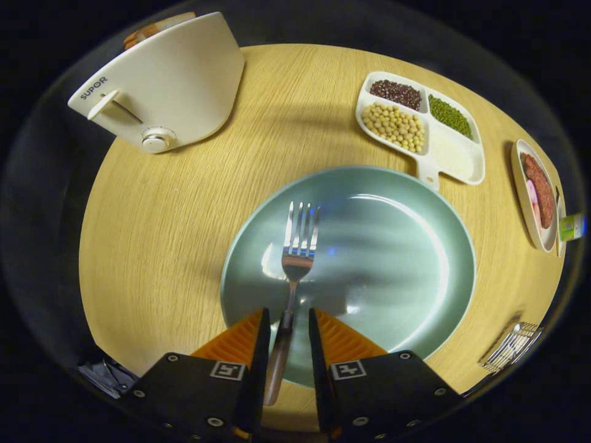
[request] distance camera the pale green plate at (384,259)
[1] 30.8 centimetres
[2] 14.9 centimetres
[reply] 2
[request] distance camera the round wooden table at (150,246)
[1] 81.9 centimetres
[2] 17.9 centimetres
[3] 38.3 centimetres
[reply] 2
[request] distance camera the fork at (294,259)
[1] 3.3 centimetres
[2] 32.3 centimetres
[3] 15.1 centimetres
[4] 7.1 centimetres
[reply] 3
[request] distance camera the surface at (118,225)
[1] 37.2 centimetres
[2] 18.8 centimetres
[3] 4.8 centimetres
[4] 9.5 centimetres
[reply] 2
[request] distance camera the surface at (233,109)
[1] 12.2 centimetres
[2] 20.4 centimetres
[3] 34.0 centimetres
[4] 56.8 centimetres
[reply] 2
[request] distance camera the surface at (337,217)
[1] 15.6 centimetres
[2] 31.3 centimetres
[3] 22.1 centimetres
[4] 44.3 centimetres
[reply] 1
